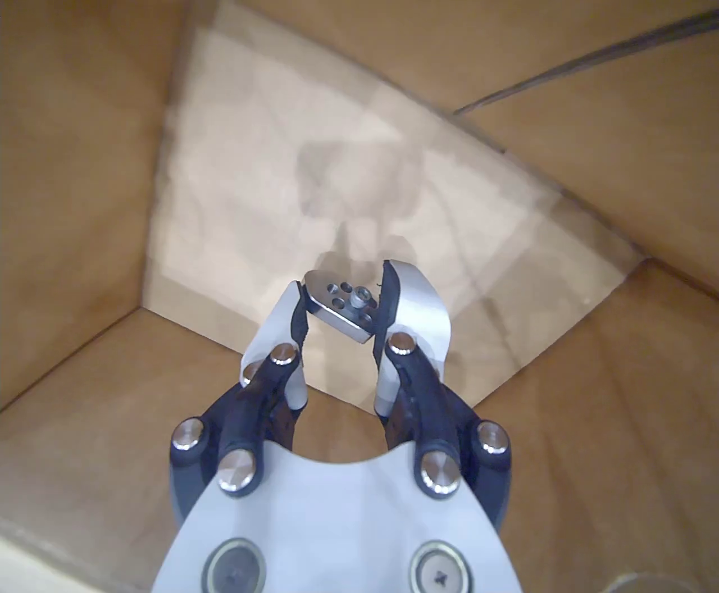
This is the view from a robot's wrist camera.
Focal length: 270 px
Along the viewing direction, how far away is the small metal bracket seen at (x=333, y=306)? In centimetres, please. 12.5 centimetres
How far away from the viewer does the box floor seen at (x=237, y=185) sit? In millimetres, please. 161 millimetres
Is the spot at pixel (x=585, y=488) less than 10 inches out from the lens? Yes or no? Yes
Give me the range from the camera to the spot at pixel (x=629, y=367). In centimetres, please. 13.2 centimetres
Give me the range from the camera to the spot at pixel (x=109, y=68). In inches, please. 4.3 inches
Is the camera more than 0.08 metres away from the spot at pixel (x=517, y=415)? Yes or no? Yes
